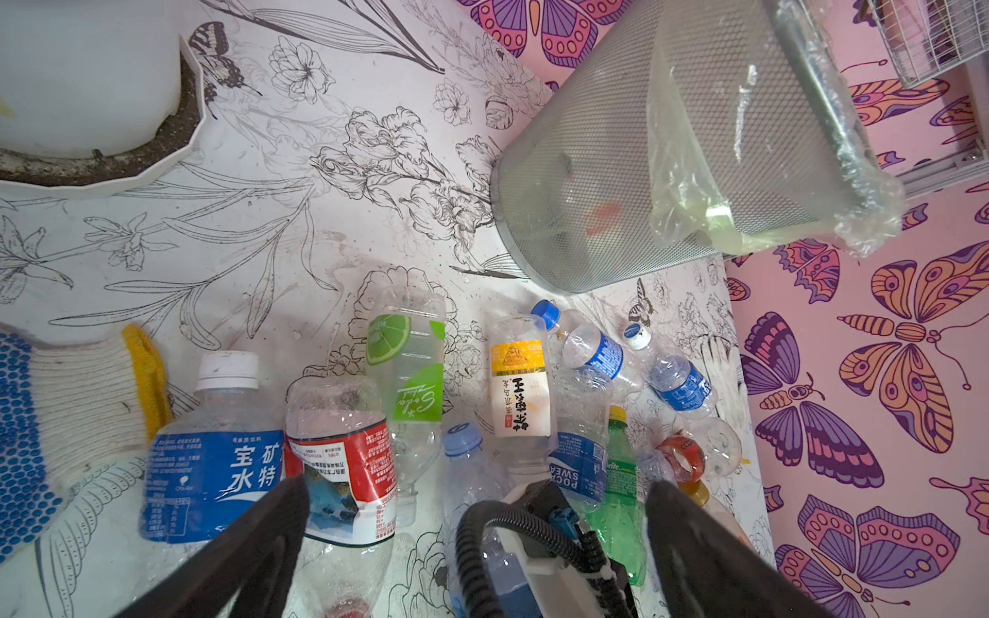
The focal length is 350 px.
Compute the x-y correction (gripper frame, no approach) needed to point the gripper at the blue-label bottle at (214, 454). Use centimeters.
13.4cm left, then 5.6cm down
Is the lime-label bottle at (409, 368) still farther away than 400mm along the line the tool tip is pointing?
no
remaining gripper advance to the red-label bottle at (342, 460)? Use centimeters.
about 7.7cm
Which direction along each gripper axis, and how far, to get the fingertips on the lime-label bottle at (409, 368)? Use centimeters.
5.1cm left, then 6.9cm down, then 14.6cm forward
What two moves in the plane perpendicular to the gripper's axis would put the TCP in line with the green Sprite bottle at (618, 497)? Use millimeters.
144mm right, then 237mm down
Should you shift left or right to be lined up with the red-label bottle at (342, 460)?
left
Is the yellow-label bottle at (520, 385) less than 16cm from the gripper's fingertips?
no
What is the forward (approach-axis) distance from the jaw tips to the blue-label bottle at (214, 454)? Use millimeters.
about 63mm
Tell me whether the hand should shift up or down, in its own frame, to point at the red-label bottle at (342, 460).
down
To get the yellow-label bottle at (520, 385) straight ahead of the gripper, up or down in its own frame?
down
